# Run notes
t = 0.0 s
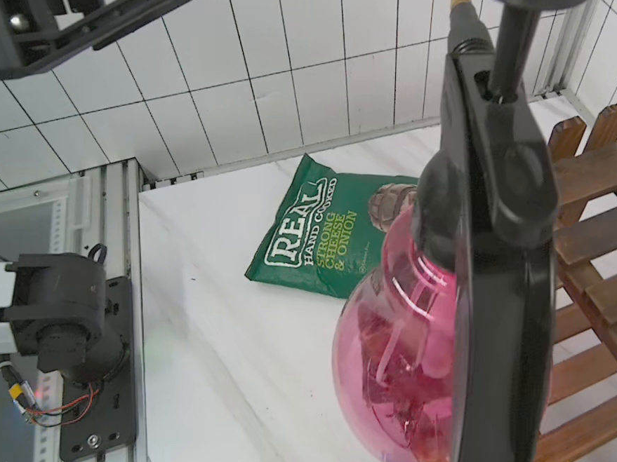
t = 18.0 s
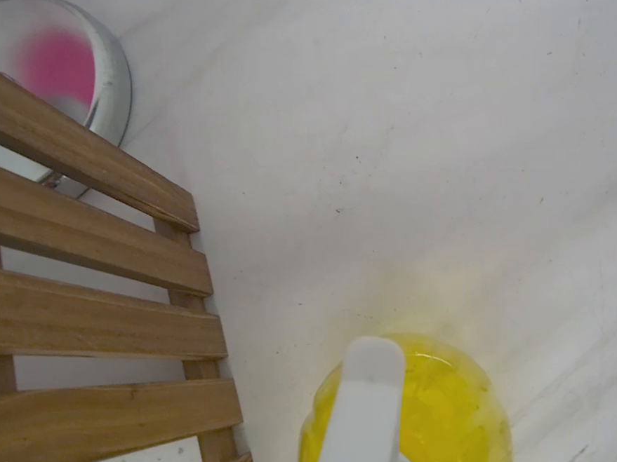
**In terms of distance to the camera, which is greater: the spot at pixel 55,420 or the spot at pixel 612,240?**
The spot at pixel 612,240.

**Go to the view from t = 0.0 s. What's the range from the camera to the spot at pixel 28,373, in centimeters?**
About 59.0 centimetres.

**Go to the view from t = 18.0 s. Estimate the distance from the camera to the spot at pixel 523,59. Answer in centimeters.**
About 27.4 centimetres.

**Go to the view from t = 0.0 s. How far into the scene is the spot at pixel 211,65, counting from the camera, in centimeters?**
About 69.5 centimetres.

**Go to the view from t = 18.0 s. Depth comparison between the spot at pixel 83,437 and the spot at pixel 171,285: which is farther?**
The spot at pixel 171,285.

